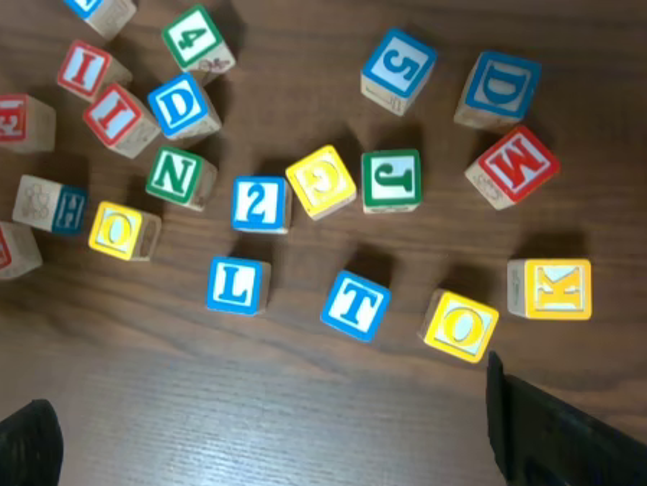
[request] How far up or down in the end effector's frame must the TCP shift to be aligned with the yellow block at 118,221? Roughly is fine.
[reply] Down 1 inch.
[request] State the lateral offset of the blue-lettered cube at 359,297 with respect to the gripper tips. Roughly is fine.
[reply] Right 2 inches.
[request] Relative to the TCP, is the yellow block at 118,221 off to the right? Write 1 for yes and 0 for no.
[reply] 0
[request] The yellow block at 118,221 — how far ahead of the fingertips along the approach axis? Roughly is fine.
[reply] About 8 inches.
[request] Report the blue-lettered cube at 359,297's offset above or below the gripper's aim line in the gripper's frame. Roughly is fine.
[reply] Down 2 inches.
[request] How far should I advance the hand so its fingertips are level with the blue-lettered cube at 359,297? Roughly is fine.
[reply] About 6 inches.
